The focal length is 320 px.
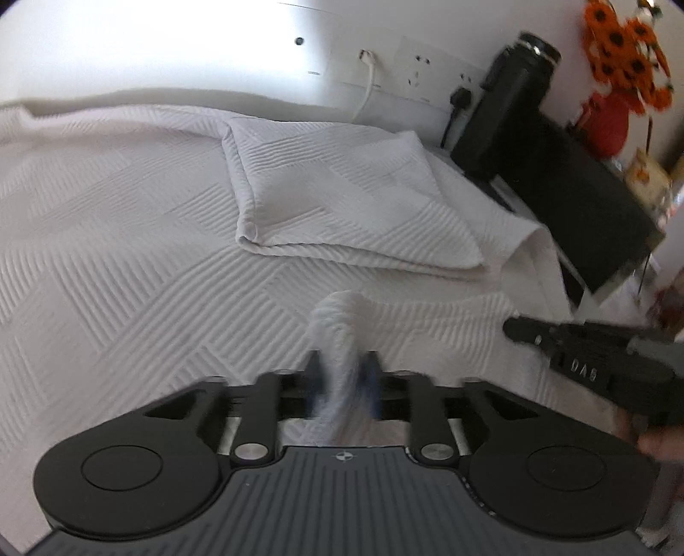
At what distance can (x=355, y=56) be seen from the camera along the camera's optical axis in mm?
331

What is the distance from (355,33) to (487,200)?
0.267 m

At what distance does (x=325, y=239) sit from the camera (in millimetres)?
232

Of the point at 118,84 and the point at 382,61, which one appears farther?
the point at 382,61

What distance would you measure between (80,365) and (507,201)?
538mm

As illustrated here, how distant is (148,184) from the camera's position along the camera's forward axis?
0.223 meters

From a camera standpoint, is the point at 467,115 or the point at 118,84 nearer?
the point at 118,84

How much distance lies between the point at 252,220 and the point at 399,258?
11.5cm

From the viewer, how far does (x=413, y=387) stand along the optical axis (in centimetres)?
9.2

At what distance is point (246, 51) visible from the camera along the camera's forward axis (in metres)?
0.285

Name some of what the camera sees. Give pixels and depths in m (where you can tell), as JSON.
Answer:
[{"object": "white ribbed garment", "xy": [128, 223], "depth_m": 0.192}, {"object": "black bottle", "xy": [508, 103], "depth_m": 0.361}, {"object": "orange vase", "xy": [608, 124]}]

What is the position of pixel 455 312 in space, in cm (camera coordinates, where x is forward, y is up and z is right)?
(24.1, -2.6, 8.7)

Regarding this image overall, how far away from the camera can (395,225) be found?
0.275 meters

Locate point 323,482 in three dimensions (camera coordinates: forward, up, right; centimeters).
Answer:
(5.1, -3.8, -0.4)

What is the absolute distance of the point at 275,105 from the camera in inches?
13.95

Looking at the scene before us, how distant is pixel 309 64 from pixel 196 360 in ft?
1.154

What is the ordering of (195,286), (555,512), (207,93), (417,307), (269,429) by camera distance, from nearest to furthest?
(555,512)
(269,429)
(195,286)
(417,307)
(207,93)

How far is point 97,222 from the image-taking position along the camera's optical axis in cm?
18.3
